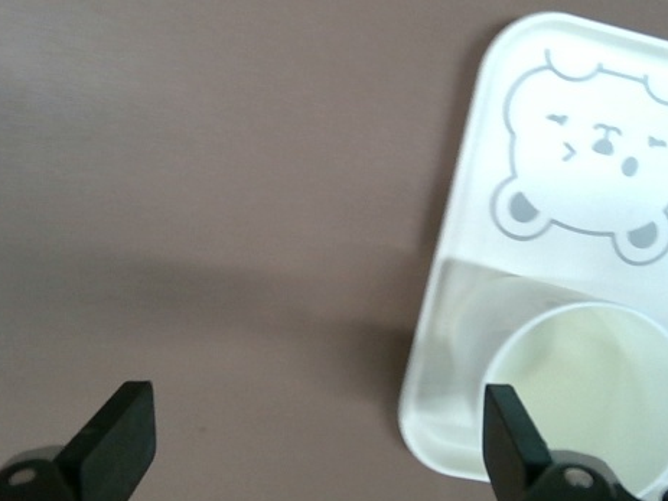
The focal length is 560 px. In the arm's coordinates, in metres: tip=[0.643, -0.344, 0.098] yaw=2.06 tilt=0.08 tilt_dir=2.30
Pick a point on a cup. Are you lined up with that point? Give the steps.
Cup: at (600, 377)
Spot straight below the gripper: (316, 318)
Error right in the image ≈ 0.134 m
Error up in the image ≈ -0.029 m
Image right, in the arm's axes = (cos(yaw), sin(yaw)) = (cos(2.06), sin(2.06)) = (-0.470, 0.883)
Image up, in the arm's axes = (-sin(yaw), cos(yaw)) = (-0.883, -0.470)
Move = error right · image right + error up · image up = 0.134 · (-0.470, 0.883) + (-0.029) · (-0.883, -0.470) = (-0.037, 0.132) m
New position = tip + move = (0.643, -0.344) + (-0.037, 0.132) = (0.606, -0.212) m
Distance to move = √((-0.037)² + 0.132²) = 0.137 m
Lined up (within 0.02 m)? 0.137 ≥ 0.02, so no
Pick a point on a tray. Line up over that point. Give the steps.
Tray: at (632, 173)
Spot straight below the gripper: (316, 318)
Error right in the image ≈ 0.153 m
Error up in the image ≈ 0.066 m
Image right, in the arm's axes = (cos(yaw), sin(yaw)) = (cos(2.06), sin(2.06)) = (-0.470, 0.883)
Image up, in the arm's axes = (-sin(yaw), cos(yaw)) = (-0.883, -0.470)
Move = error right · image right + error up · image up = 0.153 · (-0.470, 0.883) + 0.066 · (-0.883, -0.470) = (-0.130, 0.104) m
New position = tip + move = (0.643, -0.344) + (-0.130, 0.104) = (0.513, -0.240) m
Distance to move = √((-0.130)² + 0.104²) = 0.166 m
Lined up already (within 0.02 m)? 0.166 ≥ 0.02, so no
